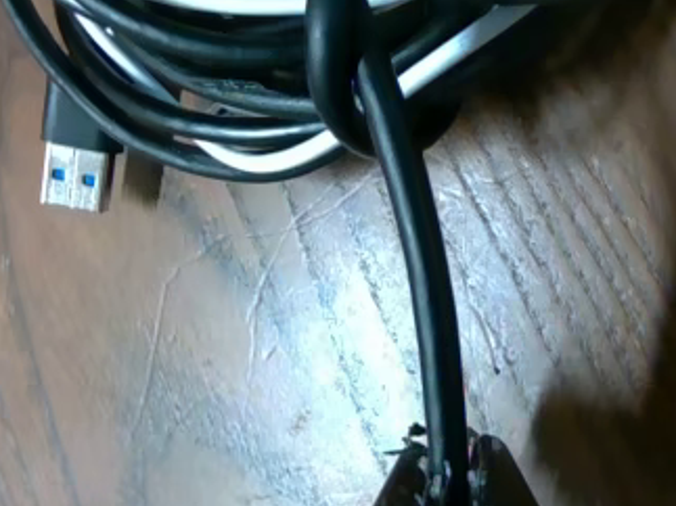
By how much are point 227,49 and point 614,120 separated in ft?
0.19

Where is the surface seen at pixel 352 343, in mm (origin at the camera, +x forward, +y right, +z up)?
(124, 3, -16)

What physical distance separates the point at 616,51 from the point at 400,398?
67 mm

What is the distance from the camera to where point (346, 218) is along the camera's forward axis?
0.12 metres

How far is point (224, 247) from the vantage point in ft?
0.46

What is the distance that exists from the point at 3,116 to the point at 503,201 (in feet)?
0.42

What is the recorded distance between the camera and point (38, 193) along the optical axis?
0.17m

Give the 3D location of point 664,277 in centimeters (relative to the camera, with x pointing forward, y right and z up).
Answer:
(9.4, 4.8, -0.4)

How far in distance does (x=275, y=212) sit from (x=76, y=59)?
4.4 cm

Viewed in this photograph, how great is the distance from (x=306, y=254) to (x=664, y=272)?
6.4 cm

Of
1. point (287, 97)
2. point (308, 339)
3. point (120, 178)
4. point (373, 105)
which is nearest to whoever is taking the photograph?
point (373, 105)

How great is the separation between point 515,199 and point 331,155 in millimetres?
30

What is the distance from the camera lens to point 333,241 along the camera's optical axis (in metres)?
0.12

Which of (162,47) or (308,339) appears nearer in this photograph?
(162,47)

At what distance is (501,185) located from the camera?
0.11 m

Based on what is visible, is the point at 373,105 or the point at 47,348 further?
the point at 47,348

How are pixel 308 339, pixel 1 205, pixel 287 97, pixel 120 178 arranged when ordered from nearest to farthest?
pixel 287 97, pixel 308 339, pixel 120 178, pixel 1 205

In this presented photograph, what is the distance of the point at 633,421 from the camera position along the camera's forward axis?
9.7 cm

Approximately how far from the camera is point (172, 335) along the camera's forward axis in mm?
148

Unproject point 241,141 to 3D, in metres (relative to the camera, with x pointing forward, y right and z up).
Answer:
(0.114, -0.015, 0.018)

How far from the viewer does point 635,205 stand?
0.10m

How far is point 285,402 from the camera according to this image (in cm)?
13.3

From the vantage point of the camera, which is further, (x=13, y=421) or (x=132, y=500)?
(x=13, y=421)
